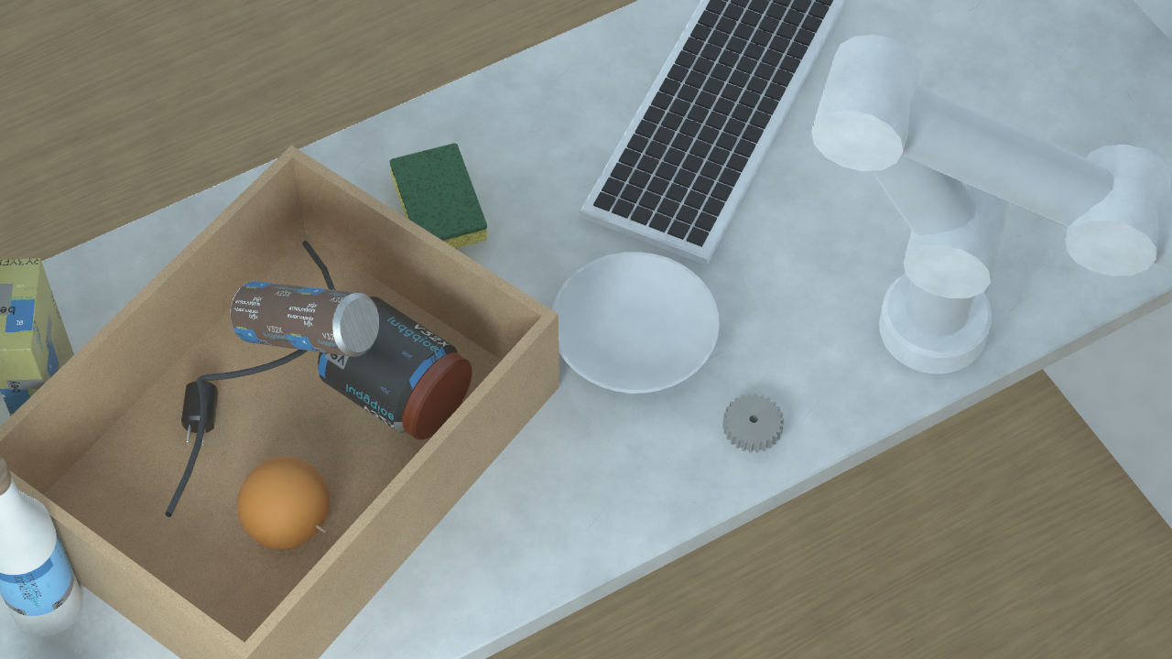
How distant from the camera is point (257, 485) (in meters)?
1.865

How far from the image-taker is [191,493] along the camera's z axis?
1.946 metres

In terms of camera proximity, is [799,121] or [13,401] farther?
[799,121]

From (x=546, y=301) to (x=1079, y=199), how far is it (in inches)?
19.81

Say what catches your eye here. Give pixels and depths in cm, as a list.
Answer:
- keyboard (709,122): 215.3 cm
- gear (753,423): 197.5 cm

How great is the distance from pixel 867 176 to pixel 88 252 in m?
0.738

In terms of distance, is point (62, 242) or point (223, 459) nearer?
point (223, 459)

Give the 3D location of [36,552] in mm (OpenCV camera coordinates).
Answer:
(-433, 175, 1765)

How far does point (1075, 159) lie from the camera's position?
72.17 inches

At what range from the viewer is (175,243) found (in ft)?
6.866

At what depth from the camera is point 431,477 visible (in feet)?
6.111

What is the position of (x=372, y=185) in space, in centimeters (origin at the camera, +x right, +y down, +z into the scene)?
(-20.3, -13.7, 213.1)

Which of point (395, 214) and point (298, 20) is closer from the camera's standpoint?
point (395, 214)

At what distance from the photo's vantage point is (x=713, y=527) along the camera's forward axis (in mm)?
1938

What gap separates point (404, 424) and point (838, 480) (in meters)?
0.926

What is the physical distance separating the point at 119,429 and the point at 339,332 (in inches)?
10.82

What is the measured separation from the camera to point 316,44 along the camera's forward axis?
3.066 m

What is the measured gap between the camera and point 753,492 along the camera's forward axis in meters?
1.953
